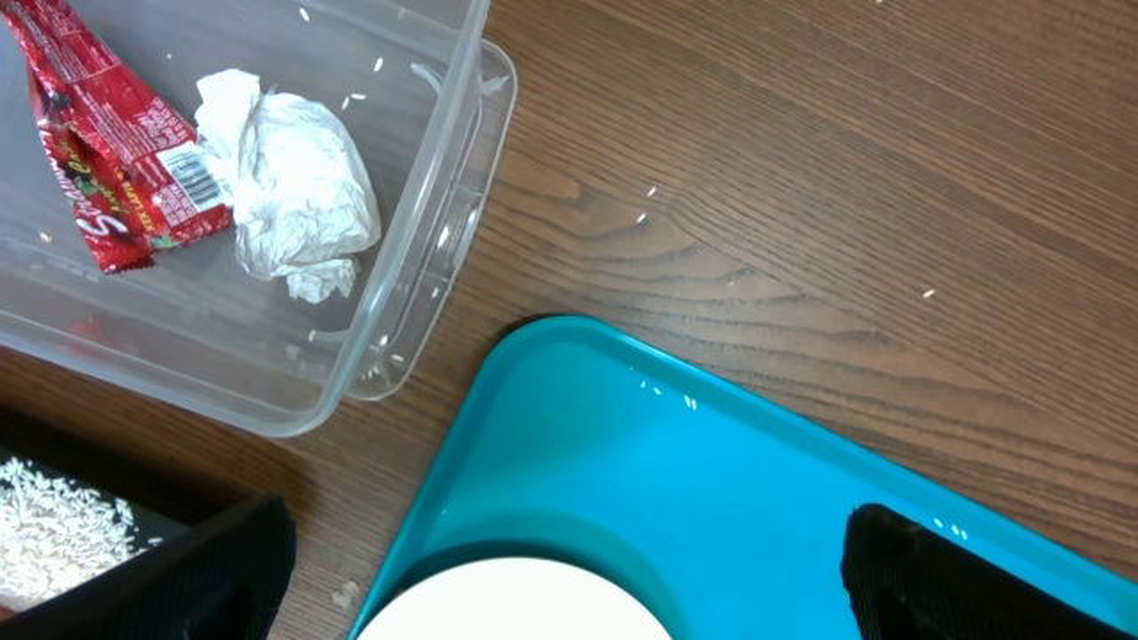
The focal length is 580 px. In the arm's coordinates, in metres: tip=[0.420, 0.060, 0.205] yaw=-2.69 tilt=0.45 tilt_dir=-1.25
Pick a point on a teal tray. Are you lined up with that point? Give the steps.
Teal tray: pixel (623, 468)
Where the gripper would land: (543, 381)
Offset right in the picture ≈ 0.043 m
Offset up in the picture ≈ -0.046 m
Picture right, in the arm's axes = (cos(yaw), sin(yaw)) = (cos(-2.69), sin(-2.69)) = (-0.900, -0.436)
Picture up, in the arm's axes = (-sin(yaw), cos(yaw)) = (0.436, -0.900)
Move = offset right × picture right + offset up × picture up = 0.043 × (-0.900, -0.436) + (-0.046) × (0.436, -0.900) = (-0.059, 0.023) m
New position = tip + move = (0.420, 0.060) + (-0.059, 0.023) = (0.361, 0.083) m
Length of the move = √((-0.059)² + 0.023²) = 0.063 m
Lined up (within 0.02 m)? 0.063 ≥ 0.02, so no
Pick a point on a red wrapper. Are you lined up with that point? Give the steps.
Red wrapper: pixel (120, 143)
Where the gripper would land: (543, 381)
Offset right in the picture ≈ -0.180 m
Offset up in the picture ≈ 0.104 m
Picture right, in the arm's axes = (cos(yaw), sin(yaw)) = (cos(-2.69), sin(-2.69)) = (-0.900, -0.436)
Picture up, in the arm's axes = (-sin(yaw), cos(yaw)) = (0.436, -0.900)
Move = offset right × picture right + offset up × picture up = -0.180 × (-0.900, -0.436) + 0.104 × (0.436, -0.900) = (0.207, -0.015) m
New position = tip + move = (0.420, 0.060) + (0.207, -0.015) = (0.627, 0.045) m
Length of the move = √(0.207² + (-0.015)²) = 0.208 m
Lined up (within 0.02 m)? 0.208 ≥ 0.02, so no
